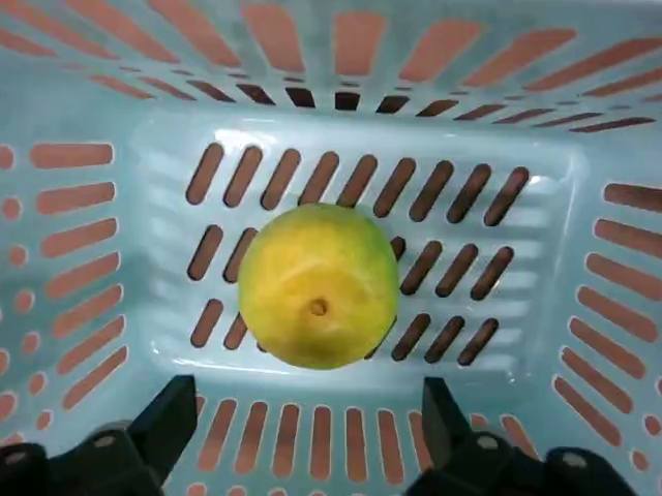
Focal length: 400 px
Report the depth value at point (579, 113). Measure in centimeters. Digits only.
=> 15.8
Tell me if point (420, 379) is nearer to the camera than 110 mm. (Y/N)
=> N
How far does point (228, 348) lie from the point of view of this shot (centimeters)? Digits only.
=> 26.1
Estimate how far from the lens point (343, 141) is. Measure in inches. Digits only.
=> 8.9
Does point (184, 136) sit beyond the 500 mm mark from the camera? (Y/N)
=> N
